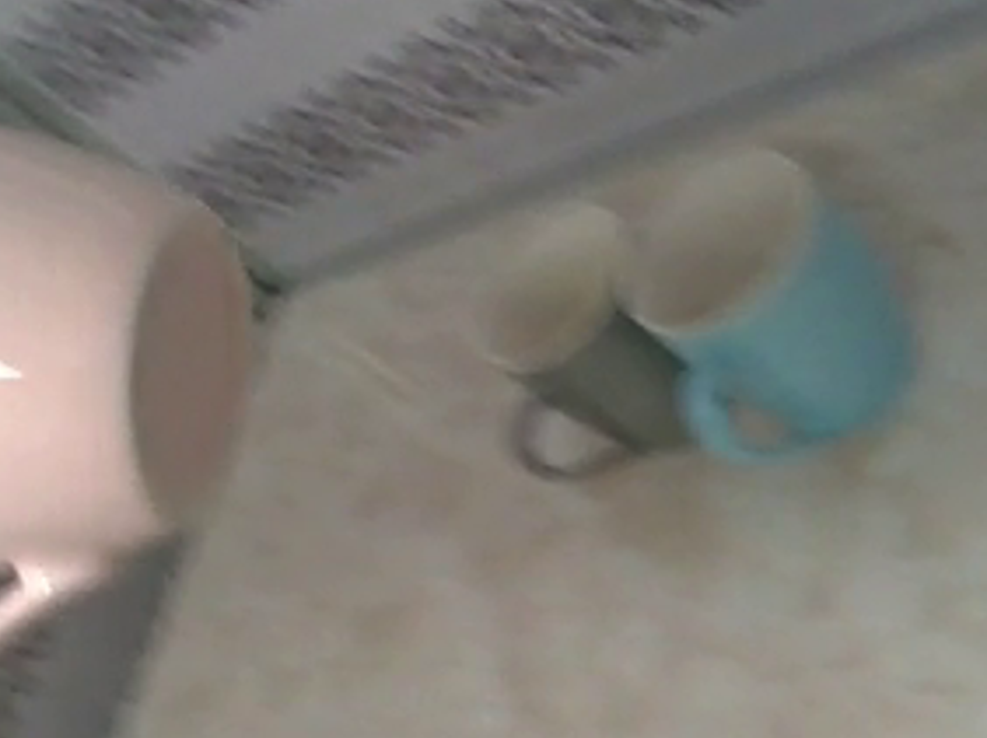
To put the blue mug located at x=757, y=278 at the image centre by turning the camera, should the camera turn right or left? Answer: right
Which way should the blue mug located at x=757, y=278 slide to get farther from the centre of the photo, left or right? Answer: right
